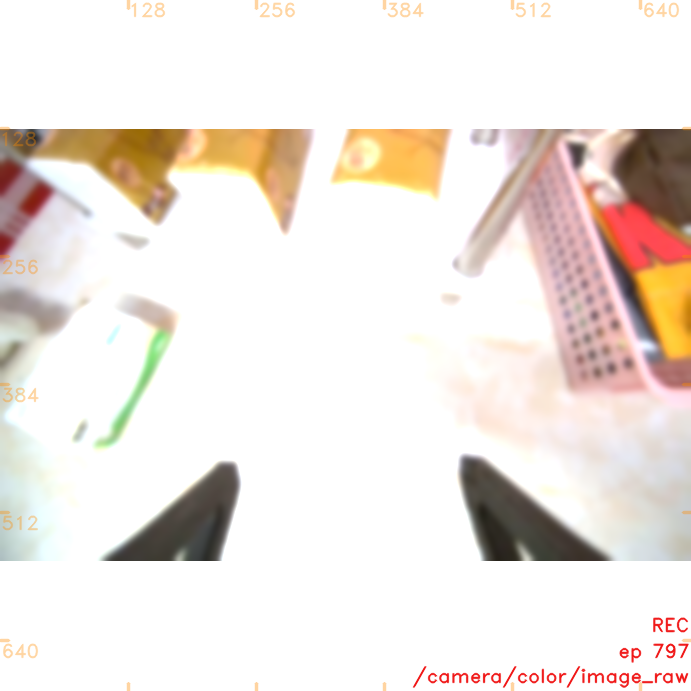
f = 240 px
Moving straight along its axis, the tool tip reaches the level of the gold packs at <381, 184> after 0.144 metres.
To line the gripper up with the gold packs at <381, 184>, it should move 0.023 metres to the right and 0.105 metres up.
